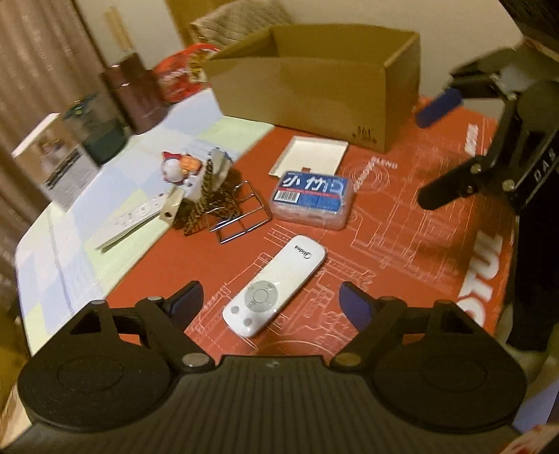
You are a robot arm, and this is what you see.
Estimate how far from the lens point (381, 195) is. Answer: The range from the camera to point (381, 195) is 0.290 metres.
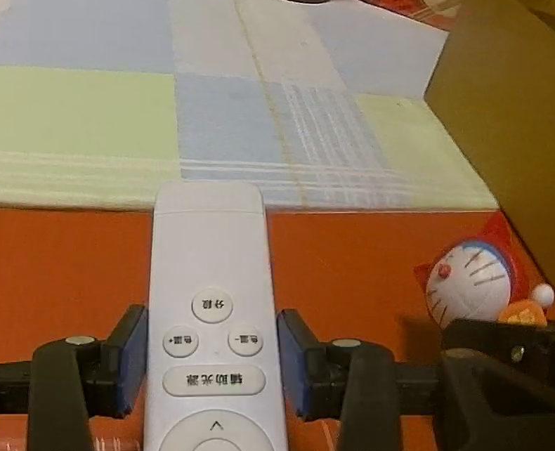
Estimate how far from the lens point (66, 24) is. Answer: The range from the camera to point (66, 24) is 0.397 metres.
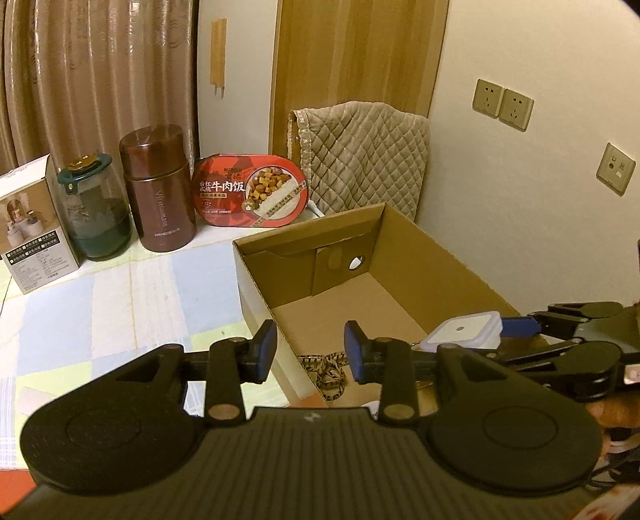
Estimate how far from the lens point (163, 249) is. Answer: The range from the camera to point (163, 249) is 0.463 metres.
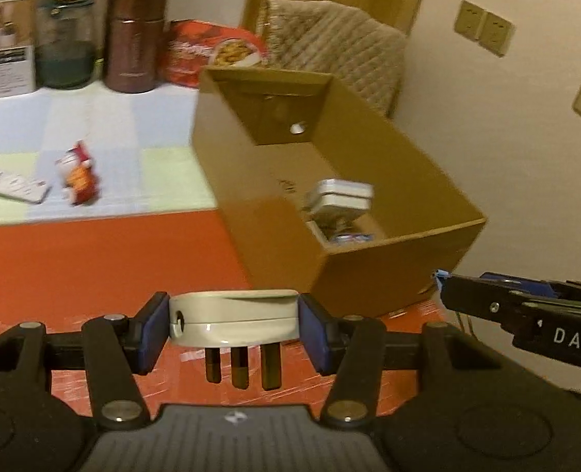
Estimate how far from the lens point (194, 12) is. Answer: The range from the camera to point (194, 12) is 0.979 metres.
